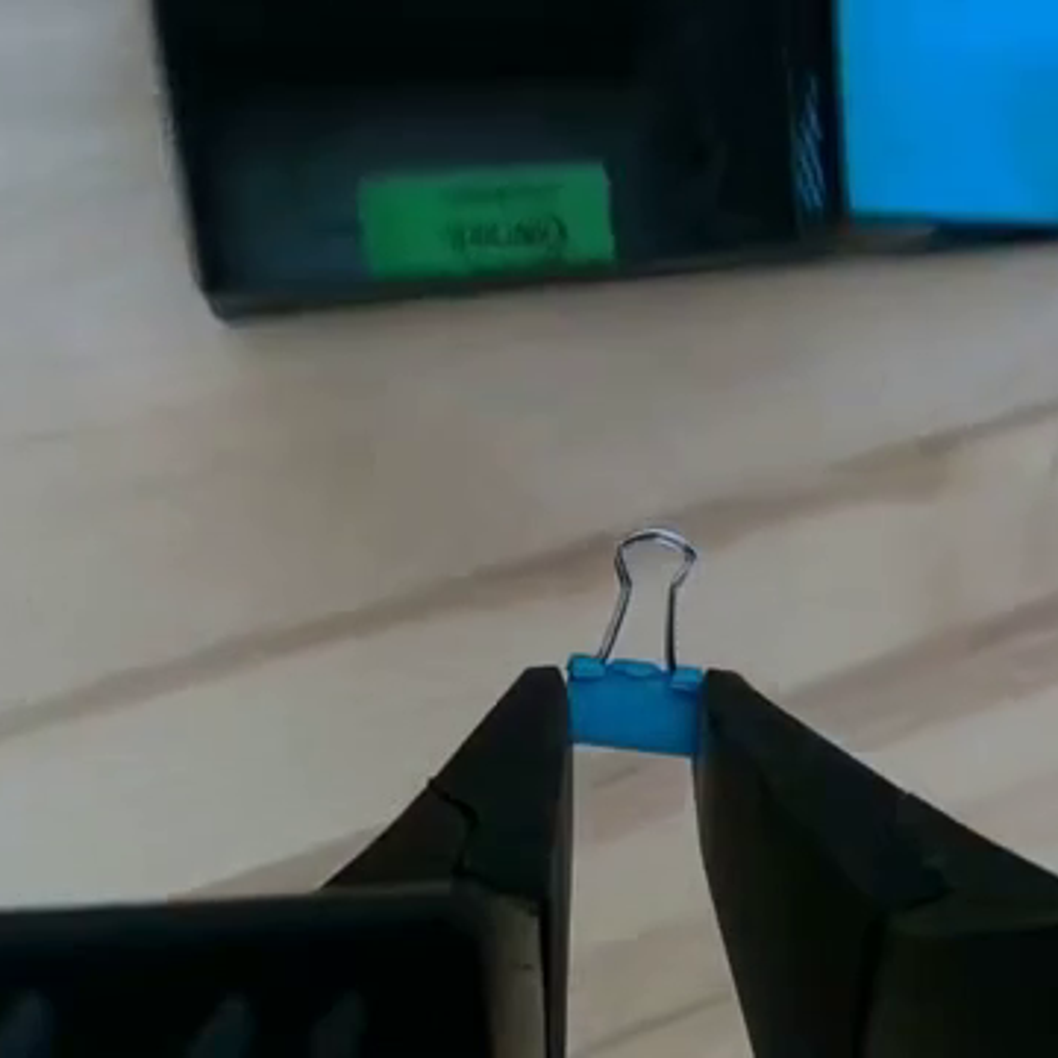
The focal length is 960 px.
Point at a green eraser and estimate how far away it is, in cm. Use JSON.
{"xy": [489, 218], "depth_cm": 18.0}
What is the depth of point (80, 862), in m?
0.186
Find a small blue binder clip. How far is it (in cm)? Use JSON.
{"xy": [633, 706], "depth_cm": 10.2}
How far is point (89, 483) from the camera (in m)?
0.177
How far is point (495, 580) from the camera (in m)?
0.200
